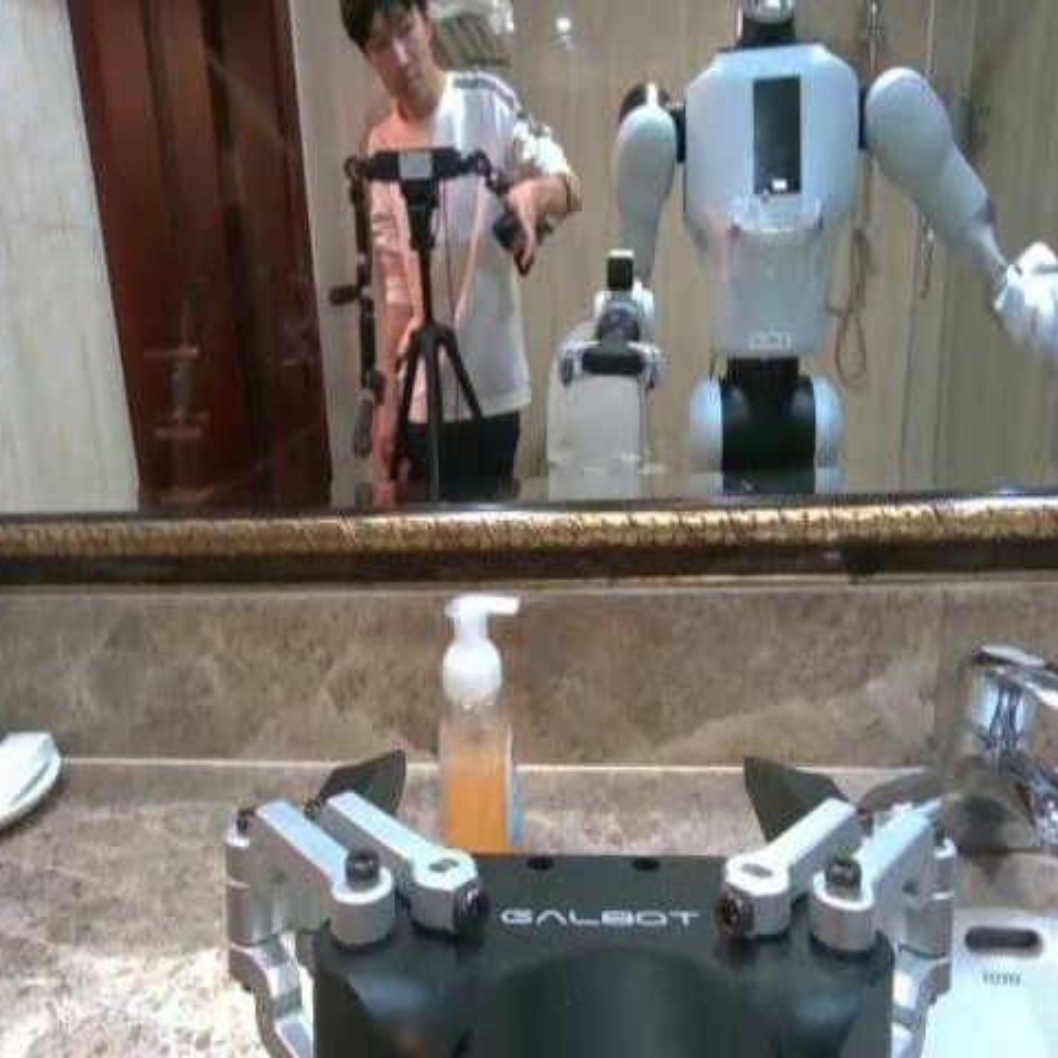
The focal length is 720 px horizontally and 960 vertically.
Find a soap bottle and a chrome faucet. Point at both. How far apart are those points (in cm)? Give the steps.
Soap bottle: at (479, 792), depth: about 48.1 cm
Chrome faucet: at (995, 794), depth: about 46.1 cm
Gap across the image: about 33.6 cm
Depth gap = 48.1 - 46.1 = 2.0 cm
Total distance = sqrt(gap across the image^2 + depth gap^2) = sqrt(33.6^2 + 2.0^2) = 33.7 cm
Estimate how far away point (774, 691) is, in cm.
57.5
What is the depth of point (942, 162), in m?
1.124
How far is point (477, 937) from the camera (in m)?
0.121
